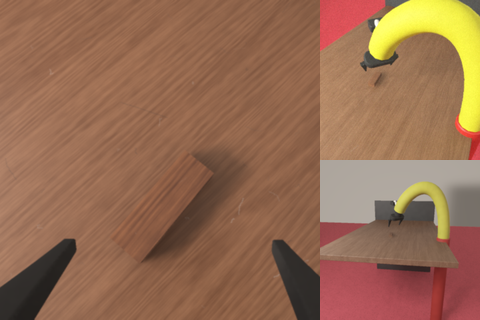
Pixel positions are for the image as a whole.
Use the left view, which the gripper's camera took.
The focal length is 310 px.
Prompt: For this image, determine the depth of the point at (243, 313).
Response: It's about 20 centimeters away.

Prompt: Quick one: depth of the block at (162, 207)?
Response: That's 21 centimeters.

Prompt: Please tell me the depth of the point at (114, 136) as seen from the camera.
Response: Looks like 24 centimeters.

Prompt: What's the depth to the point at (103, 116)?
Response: Around 24 centimeters.

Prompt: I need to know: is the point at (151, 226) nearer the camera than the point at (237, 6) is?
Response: Yes

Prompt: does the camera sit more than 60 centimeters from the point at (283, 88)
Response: No

